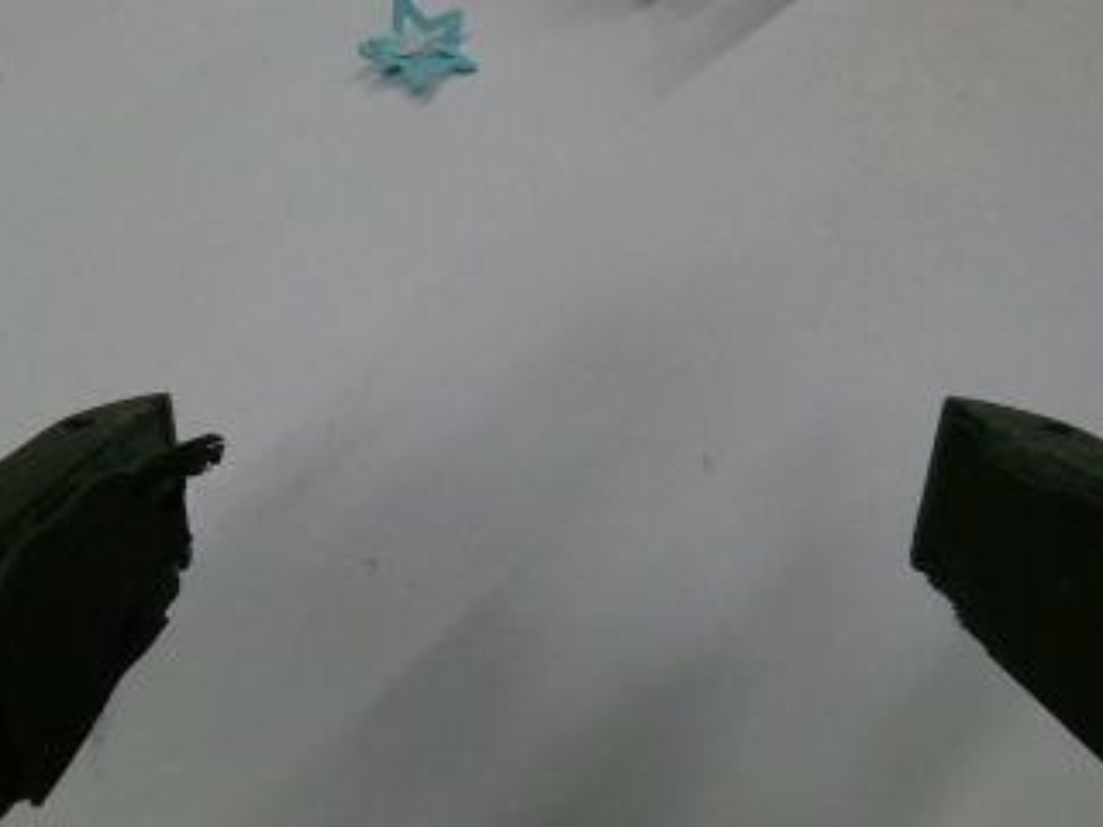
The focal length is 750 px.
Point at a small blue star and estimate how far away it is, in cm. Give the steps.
Pixel: (411, 60)
Endpoints: (379, 37), (467, 56)
Size in the image = √((467 − 379)² + (56 − 37)²) = 90 px
True size ≈ 2.3 cm
Depth = focal length × true size / size in the image = 750 × 2.3 / 90 = 19.2 cm
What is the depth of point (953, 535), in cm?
8.6
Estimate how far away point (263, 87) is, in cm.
20.1
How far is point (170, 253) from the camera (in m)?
0.178
